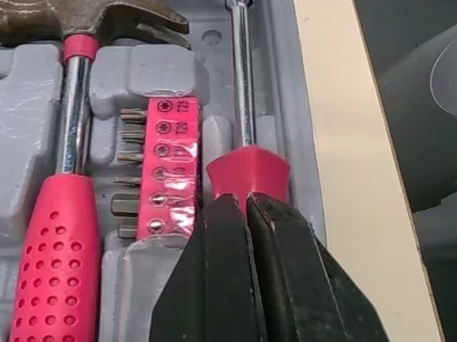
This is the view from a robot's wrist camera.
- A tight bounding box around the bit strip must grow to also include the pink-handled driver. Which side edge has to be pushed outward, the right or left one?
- right
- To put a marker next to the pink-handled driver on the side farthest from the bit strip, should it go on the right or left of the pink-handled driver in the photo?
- right
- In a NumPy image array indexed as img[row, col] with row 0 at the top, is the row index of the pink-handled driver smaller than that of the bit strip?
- yes
